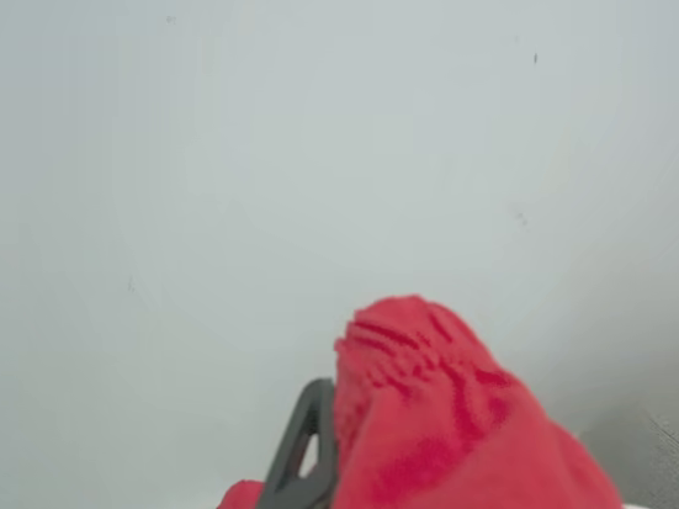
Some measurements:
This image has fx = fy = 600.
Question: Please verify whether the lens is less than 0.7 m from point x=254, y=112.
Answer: Yes

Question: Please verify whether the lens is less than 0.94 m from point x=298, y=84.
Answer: Yes

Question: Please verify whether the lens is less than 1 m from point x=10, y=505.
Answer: Yes

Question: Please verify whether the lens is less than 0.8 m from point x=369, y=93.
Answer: Yes

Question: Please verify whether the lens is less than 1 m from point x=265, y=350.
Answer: Yes

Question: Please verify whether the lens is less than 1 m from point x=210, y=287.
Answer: Yes

